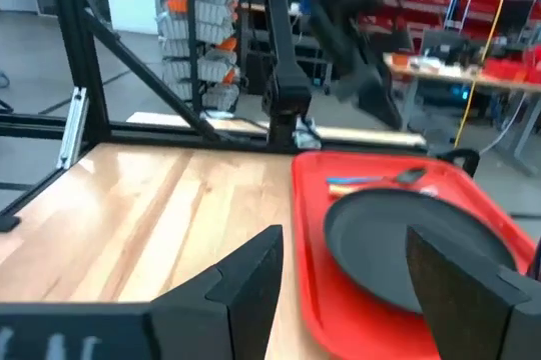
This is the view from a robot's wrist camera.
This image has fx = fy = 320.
Measured along the approach axis, the fingertips are short of the tray at (363, 329) by 6.1 in.
Aiming the tool tip at the tray at (363, 329) without moving forward requires 1.6 in to the right and 7.8 in down.
